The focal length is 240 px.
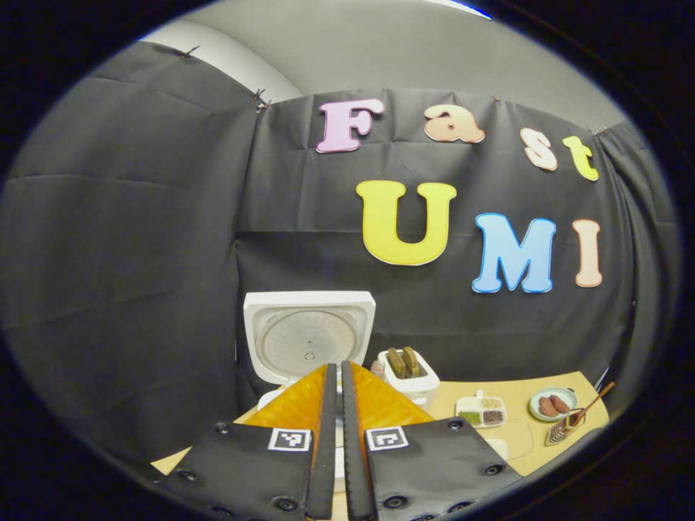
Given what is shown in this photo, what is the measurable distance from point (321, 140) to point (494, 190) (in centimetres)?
76.7

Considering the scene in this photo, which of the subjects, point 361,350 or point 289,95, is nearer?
point 361,350

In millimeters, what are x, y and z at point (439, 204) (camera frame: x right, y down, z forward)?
(325, -226, 754)

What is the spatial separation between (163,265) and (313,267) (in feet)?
1.89

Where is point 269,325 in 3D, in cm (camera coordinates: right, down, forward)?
(-15.4, 14.8, 42.4)

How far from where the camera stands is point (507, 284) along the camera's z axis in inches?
28.23

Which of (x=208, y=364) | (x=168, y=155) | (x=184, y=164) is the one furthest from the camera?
(x=208, y=364)

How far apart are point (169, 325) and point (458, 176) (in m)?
1.23

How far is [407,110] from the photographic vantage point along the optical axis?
2.622 feet

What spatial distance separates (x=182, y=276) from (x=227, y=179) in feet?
1.75

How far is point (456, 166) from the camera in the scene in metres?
0.74

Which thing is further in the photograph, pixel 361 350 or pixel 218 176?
pixel 218 176

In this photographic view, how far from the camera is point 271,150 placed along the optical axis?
3.259 feet

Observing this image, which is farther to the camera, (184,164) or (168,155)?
(184,164)

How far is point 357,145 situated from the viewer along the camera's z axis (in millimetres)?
862

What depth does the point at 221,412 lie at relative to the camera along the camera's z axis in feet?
2.42

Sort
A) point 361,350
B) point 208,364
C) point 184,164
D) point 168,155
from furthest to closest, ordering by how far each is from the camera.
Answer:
1. point 208,364
2. point 184,164
3. point 168,155
4. point 361,350

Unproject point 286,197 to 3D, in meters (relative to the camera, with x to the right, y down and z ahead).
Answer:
(-0.261, -0.312, 0.940)

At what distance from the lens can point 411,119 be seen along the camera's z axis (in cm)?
79.5

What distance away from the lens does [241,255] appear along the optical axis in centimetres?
99.2

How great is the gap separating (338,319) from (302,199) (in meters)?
0.65

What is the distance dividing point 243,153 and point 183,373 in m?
1.18

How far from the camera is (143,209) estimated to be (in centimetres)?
52.0
